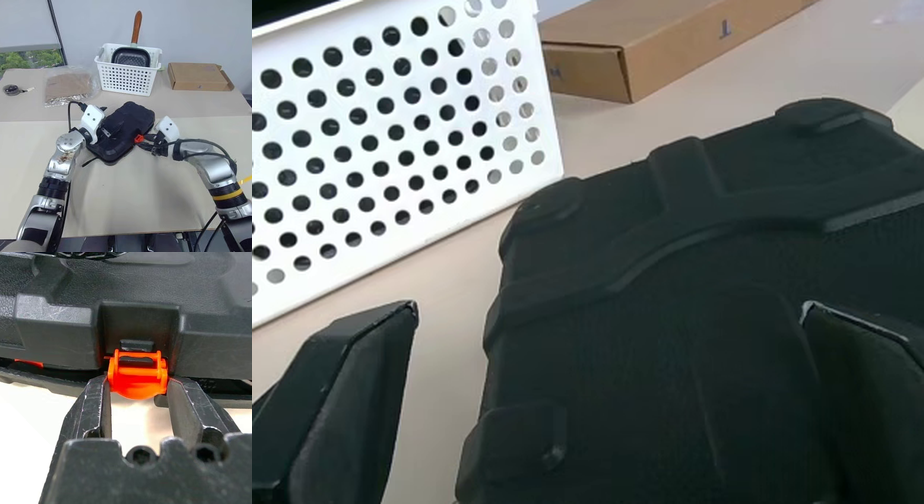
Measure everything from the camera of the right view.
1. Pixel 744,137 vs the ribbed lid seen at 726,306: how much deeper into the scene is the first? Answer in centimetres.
5.9 centimetres.
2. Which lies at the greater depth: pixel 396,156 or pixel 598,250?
Pixel 396,156.
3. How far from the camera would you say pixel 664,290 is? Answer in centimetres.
13.4 centimetres.
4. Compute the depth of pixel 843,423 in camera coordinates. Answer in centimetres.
9.0 centimetres.
